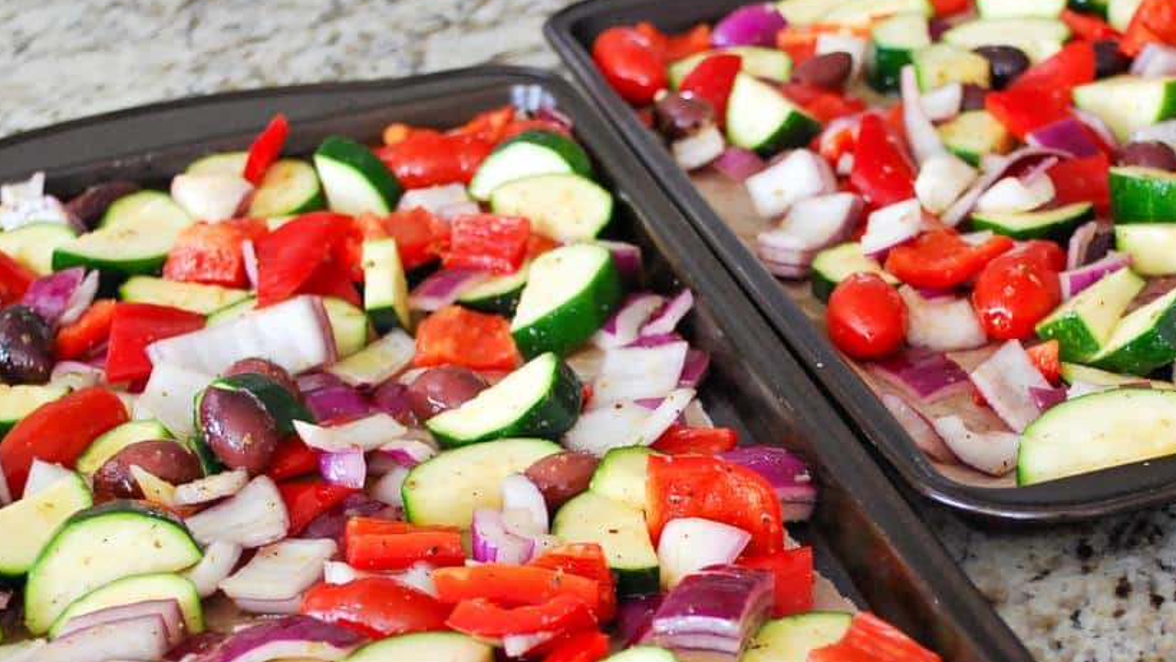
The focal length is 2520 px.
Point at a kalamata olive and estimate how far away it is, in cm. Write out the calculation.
Location: (147, 460)
Endpoints: (91, 483), (194, 455)
Apparent size = √((194 − 91)² + (483 − 455)²) = 107 px
Real size ≈ 2.6 cm
Distance = focal length × real size / apparent size = 2520 × 2.6 / 107 = 61.2 cm
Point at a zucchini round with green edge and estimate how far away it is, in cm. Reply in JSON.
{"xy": [1116, 431], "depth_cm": 58.5}
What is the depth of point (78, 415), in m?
0.63
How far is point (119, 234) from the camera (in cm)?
70.8
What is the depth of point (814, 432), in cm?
58.7
